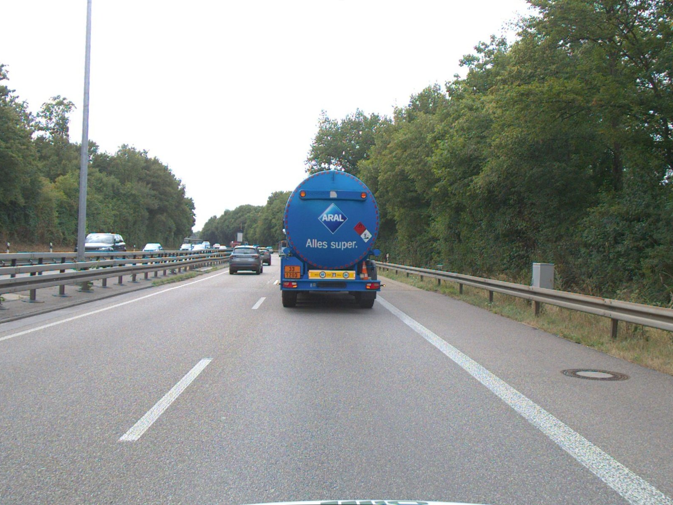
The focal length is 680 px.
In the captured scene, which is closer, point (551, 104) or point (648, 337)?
point (648, 337)

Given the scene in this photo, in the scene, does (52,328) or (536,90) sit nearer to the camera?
(52,328)

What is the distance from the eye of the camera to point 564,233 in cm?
2321

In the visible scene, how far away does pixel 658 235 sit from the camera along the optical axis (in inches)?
648

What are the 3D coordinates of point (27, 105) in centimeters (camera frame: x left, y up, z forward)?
(2446, 1110, 5387)

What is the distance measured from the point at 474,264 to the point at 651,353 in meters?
23.5

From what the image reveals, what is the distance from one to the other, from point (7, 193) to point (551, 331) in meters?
44.3

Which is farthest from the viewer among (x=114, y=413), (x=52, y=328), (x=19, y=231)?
(x=19, y=231)

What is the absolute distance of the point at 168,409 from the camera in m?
6.55

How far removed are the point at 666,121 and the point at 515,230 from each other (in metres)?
8.90

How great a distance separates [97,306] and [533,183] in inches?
581

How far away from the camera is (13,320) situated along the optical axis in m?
13.9

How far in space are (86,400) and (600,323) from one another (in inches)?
418

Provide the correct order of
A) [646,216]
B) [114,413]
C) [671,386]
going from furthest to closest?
[646,216], [671,386], [114,413]

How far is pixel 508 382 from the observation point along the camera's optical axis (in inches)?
319

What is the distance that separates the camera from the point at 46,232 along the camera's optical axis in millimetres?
64358

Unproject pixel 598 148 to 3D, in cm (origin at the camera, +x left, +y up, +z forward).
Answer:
(-992, 375, 2568)

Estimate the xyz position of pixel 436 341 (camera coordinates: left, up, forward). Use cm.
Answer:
(-174, -148, 1181)

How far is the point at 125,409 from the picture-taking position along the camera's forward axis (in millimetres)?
6518

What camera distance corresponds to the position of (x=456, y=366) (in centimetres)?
923

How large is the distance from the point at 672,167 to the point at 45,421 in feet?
58.6

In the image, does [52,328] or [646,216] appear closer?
[52,328]

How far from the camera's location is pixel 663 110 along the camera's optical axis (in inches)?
715
